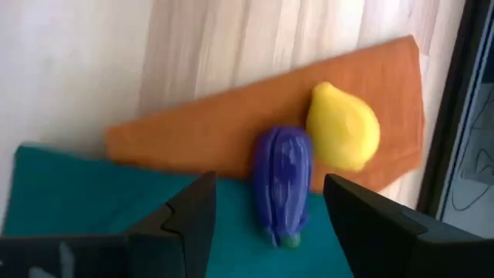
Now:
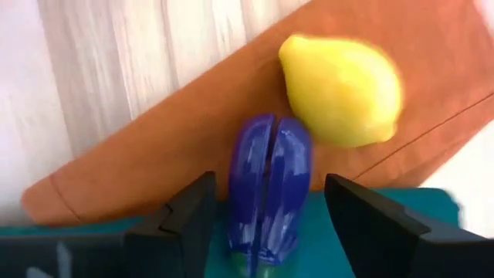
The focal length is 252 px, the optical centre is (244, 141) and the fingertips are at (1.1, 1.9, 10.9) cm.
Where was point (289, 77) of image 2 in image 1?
[313, 109]
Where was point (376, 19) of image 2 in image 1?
[371, 87]
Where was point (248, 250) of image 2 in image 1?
[269, 227]
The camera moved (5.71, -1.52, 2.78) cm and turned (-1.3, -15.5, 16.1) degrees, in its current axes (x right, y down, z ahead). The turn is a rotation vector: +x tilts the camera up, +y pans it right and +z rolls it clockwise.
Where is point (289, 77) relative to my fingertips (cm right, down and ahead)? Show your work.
Same point in image 1: (313, 109)
Lens distortion: small
Corrected for the turn = (313, 109) rotated by (1.3, 15.5, -16.1) degrees = (379, 69)
Shift in x = 379 - 289 = 90 px
Pixels from centre = 379 - 244 = 135 px
Depth = (focal length × move right - pixels from centre × move ahead) / shift = (252 × 5.71 - 135 × 2.78) / 90 = (1438.92 - 375.3) / 90 = 1063.62 / 90 = 11.8 cm
Right of the camera = (x - centre x) × depth / focal length = (289 - 244) × 11.8 / 252 = 2.1 cm
Down from the camera = (y - centre y) × depth / focal length = (77 - 141) × 11.8 / 252 = -3.0 cm
From the fingertips = (right, down, depth) - fingertips = (2.1, -3.0, 11.8) - (1.1, 1.9, 10.9) = (1.0, -4.9, 0.9) cm
Is that point where the fingertips would close? no
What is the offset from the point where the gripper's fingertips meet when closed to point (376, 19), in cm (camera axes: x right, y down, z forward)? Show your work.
Same point in image 1: (371, 87)
Lens distortion: small
Corrected for the turn = (371, 87) rotated by (1.3, 15.5, -16.1) degrees = (446, 19)
Shift in x = 446 - 376 = 70 px
Pixels from centre = 446 - 244 = 202 px
Depth = (focal length × move right - pixels from centre × move ahead) / shift = (252 × 5.71 - 202 × 2.78) / 70 = (1438.92 - 561.56) / 70 = 877.36 / 70 = 12.5 cm
Right of the camera = (x - centre x) × depth / focal length = (376 - 244) × 12.5 / 252 = 6.5 cm
Down from the camera = (y - centre y) × depth / focal length = (19 - 141) × 12.5 / 252 = -6.1 cm
From the fingertips = (right, down, depth) - fingertips = (6.5, -6.1, 12.5) - (1.1, 1.9, 10.9) = (5.4, -8.0, 1.6) cm
Is that point where the fingertips would close? no
